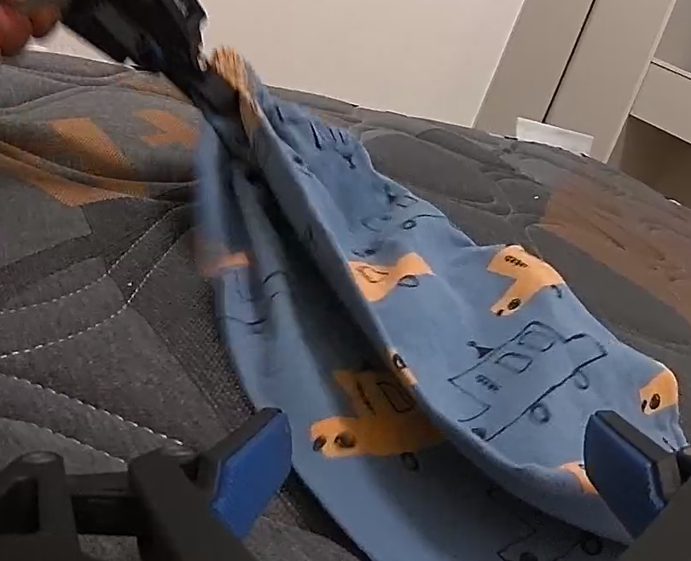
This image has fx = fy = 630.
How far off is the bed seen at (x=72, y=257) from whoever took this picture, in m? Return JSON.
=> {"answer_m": 0.248}
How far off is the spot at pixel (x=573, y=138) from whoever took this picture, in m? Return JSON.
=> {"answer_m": 1.431}
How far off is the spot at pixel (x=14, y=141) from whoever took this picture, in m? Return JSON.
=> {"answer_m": 0.335}
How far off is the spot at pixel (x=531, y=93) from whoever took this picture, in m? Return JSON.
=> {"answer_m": 2.057}
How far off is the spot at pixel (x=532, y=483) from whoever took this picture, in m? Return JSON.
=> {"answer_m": 0.160}
